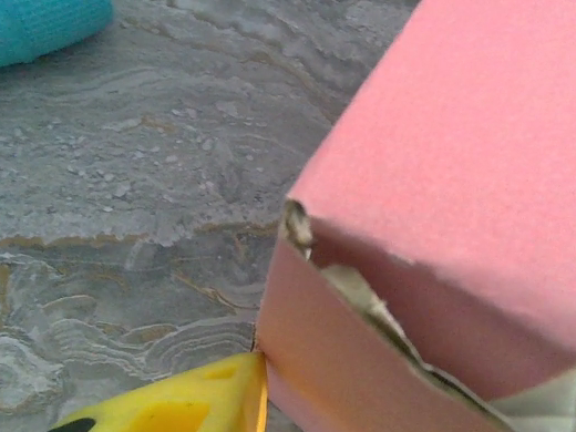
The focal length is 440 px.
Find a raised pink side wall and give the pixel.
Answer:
[491, 166]

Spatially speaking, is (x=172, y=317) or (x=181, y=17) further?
(x=181, y=17)

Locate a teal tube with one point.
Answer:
(26, 1)

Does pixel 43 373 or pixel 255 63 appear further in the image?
pixel 255 63

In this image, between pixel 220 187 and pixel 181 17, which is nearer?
pixel 220 187

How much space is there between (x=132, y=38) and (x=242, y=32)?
50mm

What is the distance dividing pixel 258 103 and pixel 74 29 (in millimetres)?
77

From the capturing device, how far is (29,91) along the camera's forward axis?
18.0 cm

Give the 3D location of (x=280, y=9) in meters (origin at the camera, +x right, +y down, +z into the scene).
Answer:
(-0.004, -0.106, 0.223)

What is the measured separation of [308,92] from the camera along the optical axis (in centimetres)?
20.6

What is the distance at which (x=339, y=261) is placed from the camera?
0.048m

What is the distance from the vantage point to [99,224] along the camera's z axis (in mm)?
165

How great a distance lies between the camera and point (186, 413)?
0.073 meters

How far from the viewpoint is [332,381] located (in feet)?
0.225

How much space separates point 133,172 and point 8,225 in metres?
0.046

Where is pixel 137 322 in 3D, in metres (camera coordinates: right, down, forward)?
(-0.052, 0.037, 0.155)

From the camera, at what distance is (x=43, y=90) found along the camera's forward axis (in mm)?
181

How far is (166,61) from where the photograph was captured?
198 millimetres

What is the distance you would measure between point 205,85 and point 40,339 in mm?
119
